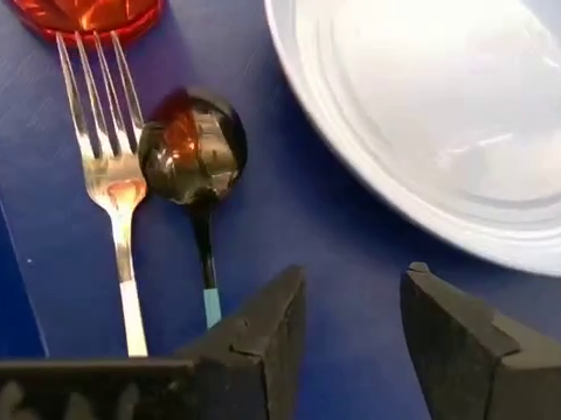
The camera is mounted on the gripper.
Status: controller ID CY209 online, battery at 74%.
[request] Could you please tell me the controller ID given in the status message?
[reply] CY209
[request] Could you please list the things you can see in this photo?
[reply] There is a fork, a spoon, a white plate, part of a shiny red object and a dark gripper, all over a blue surface.
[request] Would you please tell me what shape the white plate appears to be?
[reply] The white plate appears to be round, though only part of it is in view.
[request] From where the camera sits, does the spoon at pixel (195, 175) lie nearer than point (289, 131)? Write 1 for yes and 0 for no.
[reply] 1
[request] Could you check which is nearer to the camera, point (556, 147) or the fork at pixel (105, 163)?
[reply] the fork at pixel (105, 163)
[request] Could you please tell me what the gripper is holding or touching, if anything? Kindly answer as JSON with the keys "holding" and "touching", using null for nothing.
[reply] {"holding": null, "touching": null}
